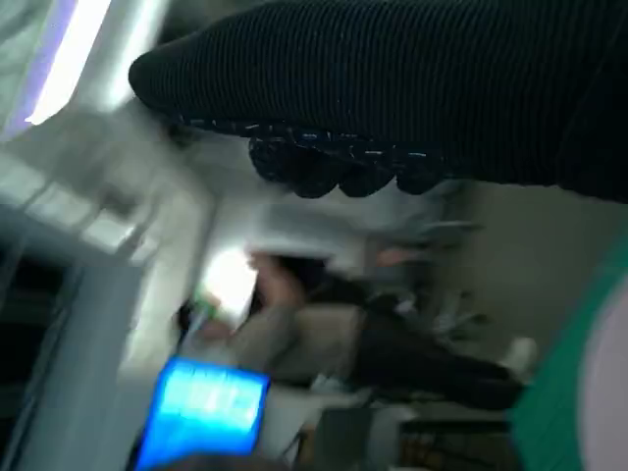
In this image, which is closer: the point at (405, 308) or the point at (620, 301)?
The point at (620, 301).
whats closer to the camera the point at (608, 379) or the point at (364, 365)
The point at (608, 379).
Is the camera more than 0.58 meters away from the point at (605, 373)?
No.
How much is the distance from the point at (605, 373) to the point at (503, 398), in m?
1.61 meters.
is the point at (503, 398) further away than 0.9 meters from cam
Yes.
